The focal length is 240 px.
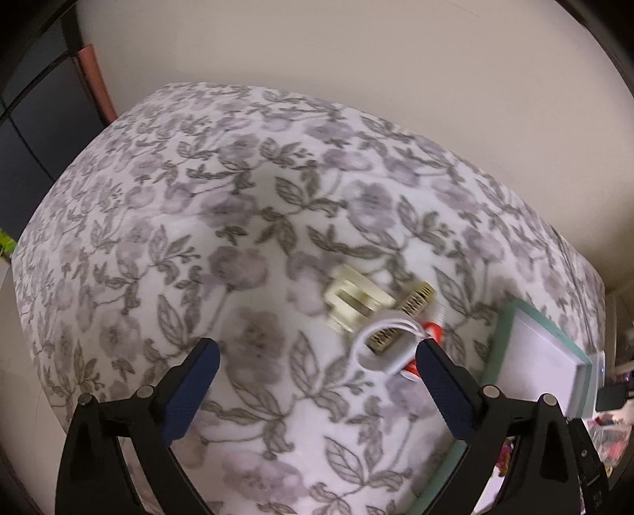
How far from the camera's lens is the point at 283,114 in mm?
341

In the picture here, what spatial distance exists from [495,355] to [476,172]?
0.281 meters

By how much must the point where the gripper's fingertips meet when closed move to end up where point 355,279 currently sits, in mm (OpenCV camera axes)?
(32, -29, 69)

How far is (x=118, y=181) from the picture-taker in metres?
0.286

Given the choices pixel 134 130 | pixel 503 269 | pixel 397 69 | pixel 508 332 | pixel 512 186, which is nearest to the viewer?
pixel 508 332

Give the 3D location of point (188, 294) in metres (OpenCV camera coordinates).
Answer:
(-0.127, 0.022, 0.219)

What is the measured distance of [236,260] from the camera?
235mm

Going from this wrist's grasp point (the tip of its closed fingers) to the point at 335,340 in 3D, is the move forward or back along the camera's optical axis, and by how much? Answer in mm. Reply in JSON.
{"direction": "forward", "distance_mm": 77}

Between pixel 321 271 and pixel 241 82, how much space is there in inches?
19.35

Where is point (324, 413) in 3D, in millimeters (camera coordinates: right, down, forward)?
(7, 119, 182)

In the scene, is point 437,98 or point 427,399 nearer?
point 427,399

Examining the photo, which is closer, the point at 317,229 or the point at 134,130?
the point at 317,229

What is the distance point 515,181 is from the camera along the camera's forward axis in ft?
0.941

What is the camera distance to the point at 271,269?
0.762 ft

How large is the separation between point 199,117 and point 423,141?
1.302 ft

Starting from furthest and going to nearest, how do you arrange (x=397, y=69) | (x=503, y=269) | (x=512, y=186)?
1. (x=512, y=186)
2. (x=397, y=69)
3. (x=503, y=269)

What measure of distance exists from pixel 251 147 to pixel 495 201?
0.368m

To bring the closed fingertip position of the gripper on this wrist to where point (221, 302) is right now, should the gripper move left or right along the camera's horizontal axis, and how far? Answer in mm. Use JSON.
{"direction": "left", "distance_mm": 89}

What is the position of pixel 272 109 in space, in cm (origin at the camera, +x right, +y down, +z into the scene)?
(-7.5, -28.3, 35.0)

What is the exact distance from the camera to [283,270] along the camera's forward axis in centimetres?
23.2

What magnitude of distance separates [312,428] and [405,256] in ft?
0.615

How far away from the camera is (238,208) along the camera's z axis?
26.0 centimetres

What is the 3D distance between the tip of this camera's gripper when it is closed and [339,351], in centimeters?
8.3

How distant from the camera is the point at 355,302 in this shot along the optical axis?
0.658ft

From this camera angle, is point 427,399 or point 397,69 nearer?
point 427,399

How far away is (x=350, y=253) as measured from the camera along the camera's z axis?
0.240m

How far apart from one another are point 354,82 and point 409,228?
0.286 metres
